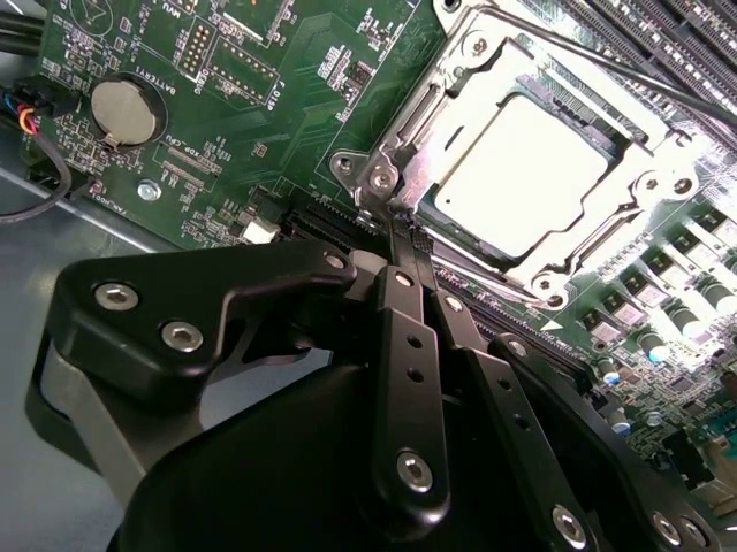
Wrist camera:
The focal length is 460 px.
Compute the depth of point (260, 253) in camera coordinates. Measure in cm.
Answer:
Depth: 10.0 centimeters.
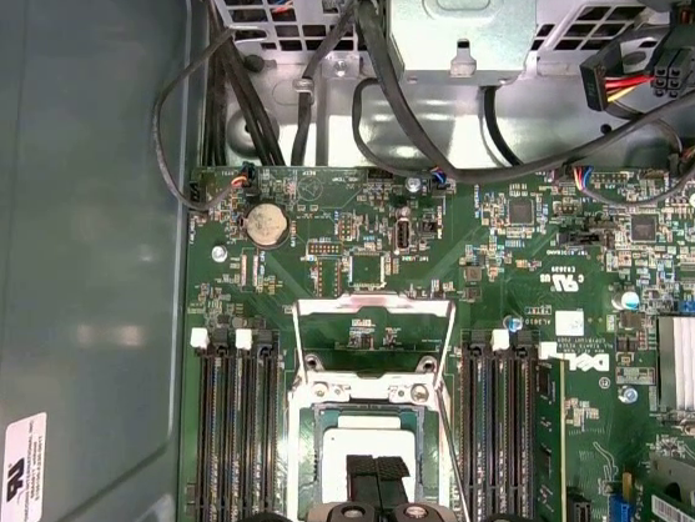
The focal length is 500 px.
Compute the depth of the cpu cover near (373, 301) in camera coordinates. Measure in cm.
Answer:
Depth: 23.5 centimeters.
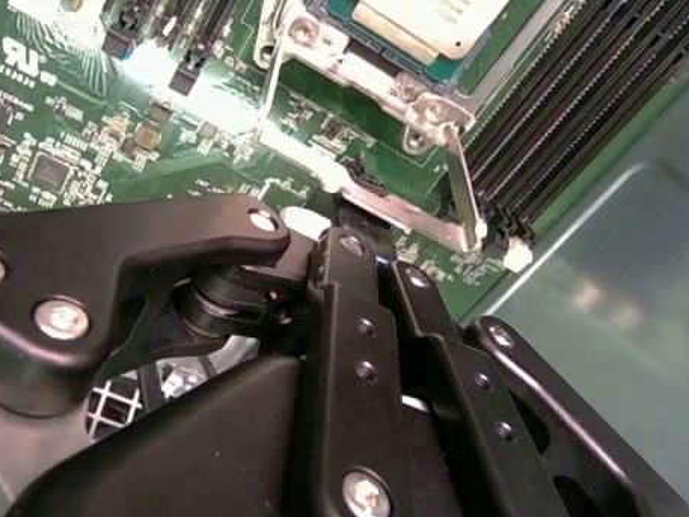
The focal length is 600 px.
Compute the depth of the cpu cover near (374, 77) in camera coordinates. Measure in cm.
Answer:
Depth: 17.9 centimeters.
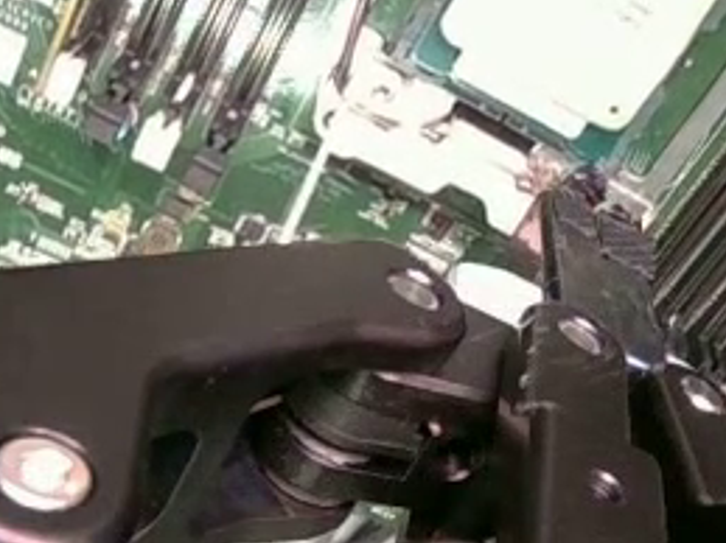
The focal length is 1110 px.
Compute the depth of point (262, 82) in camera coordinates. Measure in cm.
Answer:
Depth: 22.5 centimeters.
